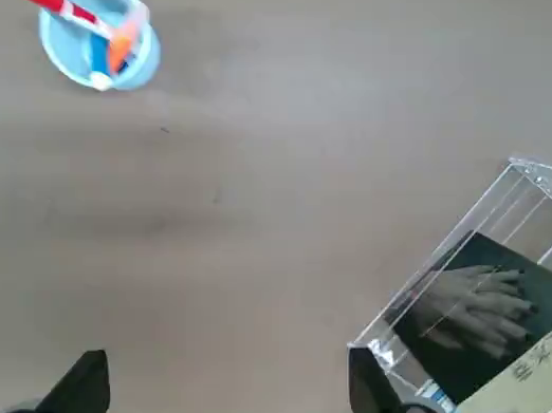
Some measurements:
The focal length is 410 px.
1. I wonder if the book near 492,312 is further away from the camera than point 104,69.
yes
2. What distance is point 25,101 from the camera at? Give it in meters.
0.435 meters
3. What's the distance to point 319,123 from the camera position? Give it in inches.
18.8 inches
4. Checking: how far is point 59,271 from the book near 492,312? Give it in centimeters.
49.1 centimeters
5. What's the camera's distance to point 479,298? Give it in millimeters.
460 millimeters
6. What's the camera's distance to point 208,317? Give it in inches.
20.4 inches
